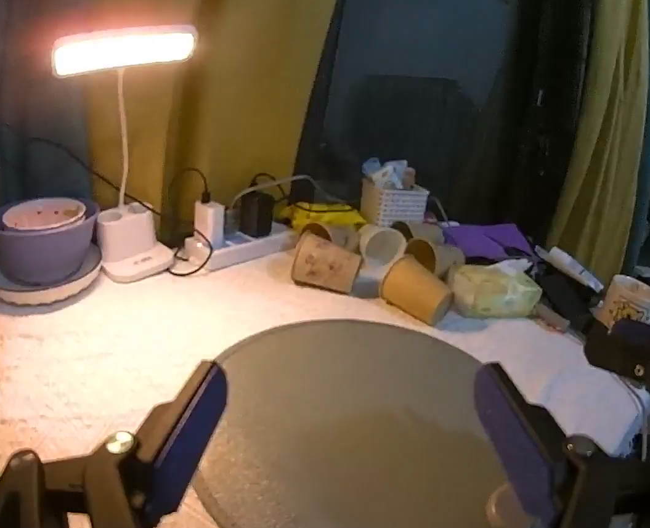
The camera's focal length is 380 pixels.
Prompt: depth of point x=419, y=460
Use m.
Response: The depth is 0.260 m.

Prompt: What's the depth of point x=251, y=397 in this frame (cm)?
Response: I'd estimate 30.8 cm.

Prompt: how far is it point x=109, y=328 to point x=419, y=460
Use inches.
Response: approx 13.1 in

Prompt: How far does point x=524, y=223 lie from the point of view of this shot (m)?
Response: It's 1.142 m away.

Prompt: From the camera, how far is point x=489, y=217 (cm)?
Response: Approximately 123.9 cm.

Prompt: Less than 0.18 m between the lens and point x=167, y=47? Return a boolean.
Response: False

